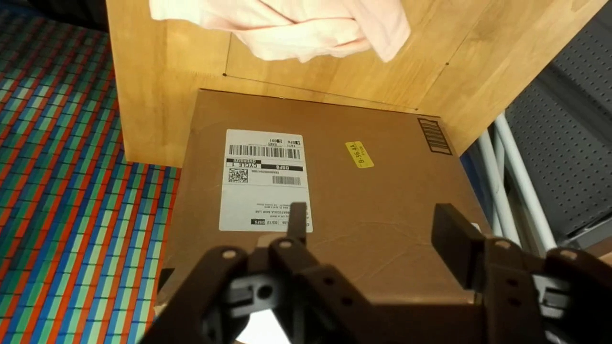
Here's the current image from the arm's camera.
**Question:** Now find how far the spot at [385, 329] is from the spot at [210, 164]. [cm] Digits only.
**Answer:** 37.9

**Question:** Now find how far the spot at [462, 133] is from the spot at [87, 76]. [cm] Digits only.
**Answer:** 111.3

**Question:** Now find how far the spot at [112, 253] is from the spot at [447, 176]. [cm] Digits only.
**Answer:** 70.8

**Question:** how much farther is the spot at [112, 253] compared to the spot at [406, 25]
[cm] Digits only.
**Answer:** 33.4

**Question:** What is the depth value of the spot at [87, 76] (cm)? Digits only.
**Answer:** 111.4

